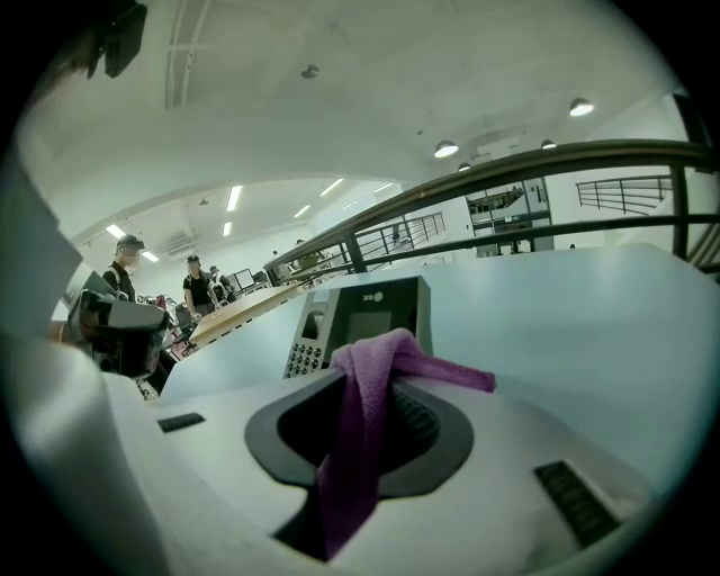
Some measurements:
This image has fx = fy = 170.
<question>Checking: how far is the cloth @ (362,413) from pixel (315,299)? Tell me briefly.</question>
<answer>distance from the cloth @ (362,413) to pixel (315,299) is roughly 5.8in</answer>
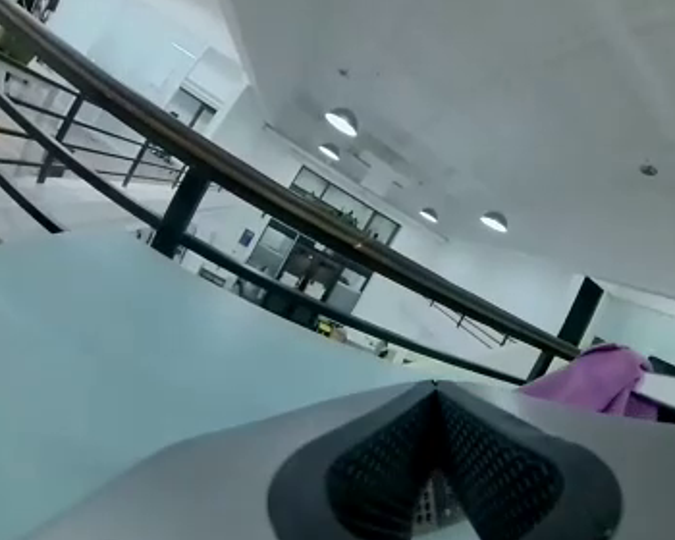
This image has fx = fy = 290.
<question>Checking: how far is pixel (648,267) from pixel (537,184)? Tell me briefly.</question>
<answer>distance from pixel (648,267) to pixel (537,184) is roughly 87.2in</answer>
